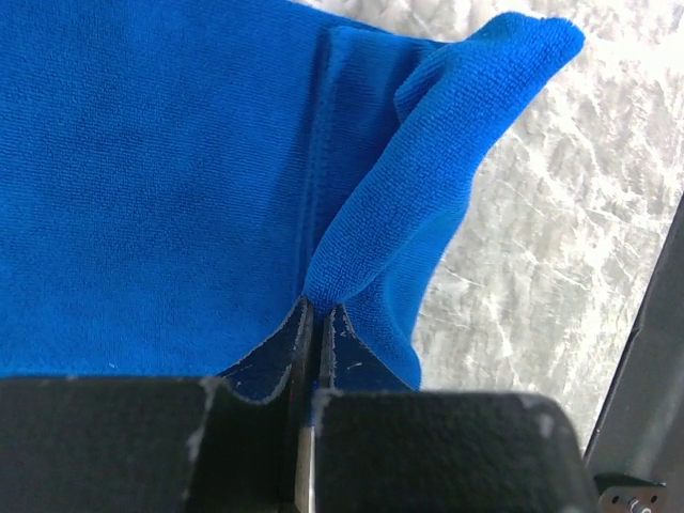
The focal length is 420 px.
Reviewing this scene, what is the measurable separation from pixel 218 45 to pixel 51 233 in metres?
0.088

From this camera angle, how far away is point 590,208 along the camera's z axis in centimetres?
22.7

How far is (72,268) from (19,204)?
2.6 cm

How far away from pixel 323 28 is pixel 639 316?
0.253 m

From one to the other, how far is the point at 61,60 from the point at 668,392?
0.379 m

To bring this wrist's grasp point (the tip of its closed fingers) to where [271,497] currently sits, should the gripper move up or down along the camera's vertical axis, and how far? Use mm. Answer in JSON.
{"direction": "down", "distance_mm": 18}

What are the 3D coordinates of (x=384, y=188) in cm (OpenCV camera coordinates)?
(1.3, -2.1, 12.7)

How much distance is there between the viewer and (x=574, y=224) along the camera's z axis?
0.743ft

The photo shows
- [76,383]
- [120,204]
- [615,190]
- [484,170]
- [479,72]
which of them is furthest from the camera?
[615,190]

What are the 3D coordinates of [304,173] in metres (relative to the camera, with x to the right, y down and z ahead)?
(-0.014, -0.034, 0.165)

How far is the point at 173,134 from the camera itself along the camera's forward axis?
0.149 meters

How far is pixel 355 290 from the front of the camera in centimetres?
13.8

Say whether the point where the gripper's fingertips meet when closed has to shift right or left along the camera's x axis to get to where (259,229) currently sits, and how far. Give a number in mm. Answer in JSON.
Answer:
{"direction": "left", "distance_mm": 26}

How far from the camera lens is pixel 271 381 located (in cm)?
7.7

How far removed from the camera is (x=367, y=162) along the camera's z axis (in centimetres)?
16.7

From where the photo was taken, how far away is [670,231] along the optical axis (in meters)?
0.251

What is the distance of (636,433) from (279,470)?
1.041 feet

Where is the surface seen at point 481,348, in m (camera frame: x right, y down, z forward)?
(0.076, 0.048, 0.225)

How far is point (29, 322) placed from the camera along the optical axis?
14.8 cm

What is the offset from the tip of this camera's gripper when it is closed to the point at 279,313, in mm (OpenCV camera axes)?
(-20, 5, 28)

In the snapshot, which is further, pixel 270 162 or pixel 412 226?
pixel 270 162

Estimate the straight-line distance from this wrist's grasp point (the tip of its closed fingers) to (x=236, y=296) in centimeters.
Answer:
4.2

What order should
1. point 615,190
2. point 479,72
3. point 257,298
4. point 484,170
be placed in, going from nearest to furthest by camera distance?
point 479,72 → point 257,298 → point 484,170 → point 615,190

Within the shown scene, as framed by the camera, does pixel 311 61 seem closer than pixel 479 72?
No

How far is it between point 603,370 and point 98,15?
313 millimetres

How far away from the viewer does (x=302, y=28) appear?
154 mm

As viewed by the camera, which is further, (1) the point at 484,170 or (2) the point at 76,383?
(1) the point at 484,170
